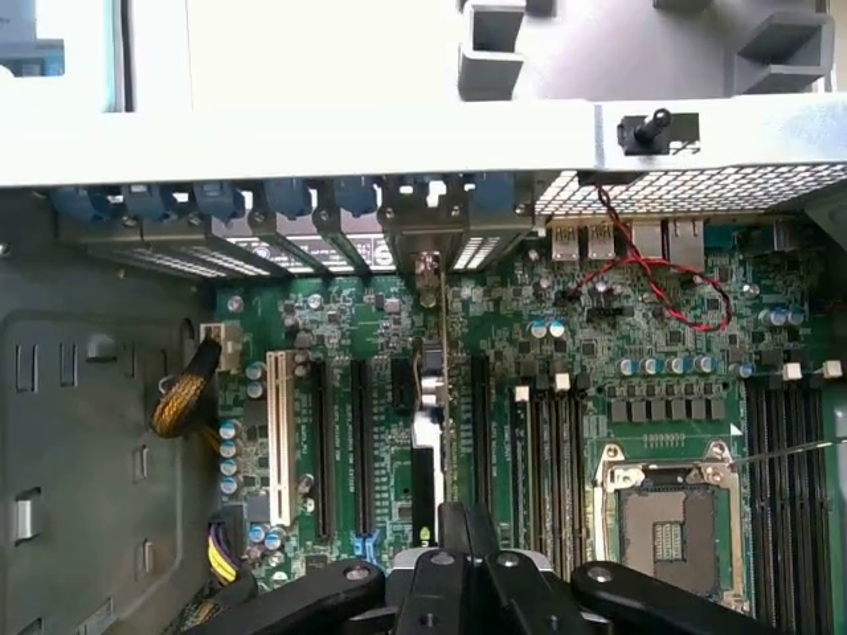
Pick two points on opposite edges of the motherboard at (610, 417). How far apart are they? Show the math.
Actual span ≈ 32.1 cm
Opposite edges: (219, 407), (834, 424)
Apparent span = √((834 − 219)² + (424 − 407)²) = 615 px
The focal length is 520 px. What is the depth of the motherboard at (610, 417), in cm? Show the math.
Depth = focal length × actual span / apparent span = 520 × 32.1 / 615 = 27.1 cm
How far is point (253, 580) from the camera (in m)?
0.217
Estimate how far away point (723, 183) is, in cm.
19.1
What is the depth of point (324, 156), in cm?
12.1
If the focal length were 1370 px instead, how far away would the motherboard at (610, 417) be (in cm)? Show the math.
Depth = focal length × actual span / apparent span = 1370 × 32.1 / 615 = 71.5 cm
